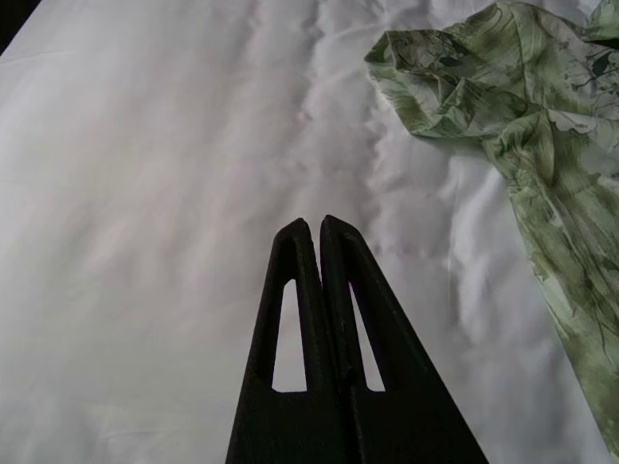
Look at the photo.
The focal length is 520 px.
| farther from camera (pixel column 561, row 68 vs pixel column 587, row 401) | Pixel column 561, row 68 |
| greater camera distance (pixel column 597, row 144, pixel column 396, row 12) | Pixel column 396, row 12 |
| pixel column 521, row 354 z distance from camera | 338 mm |
